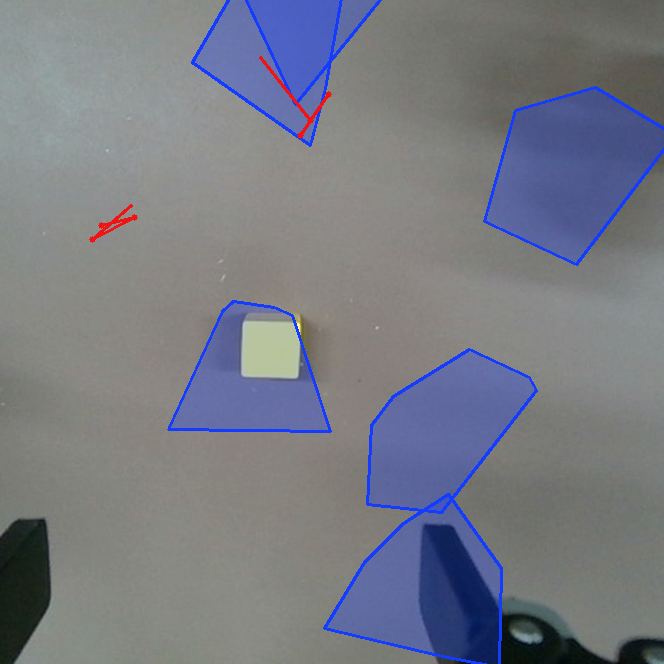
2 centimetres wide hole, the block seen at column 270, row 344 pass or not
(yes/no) no
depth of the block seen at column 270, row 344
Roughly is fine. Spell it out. fifty-four centimetres
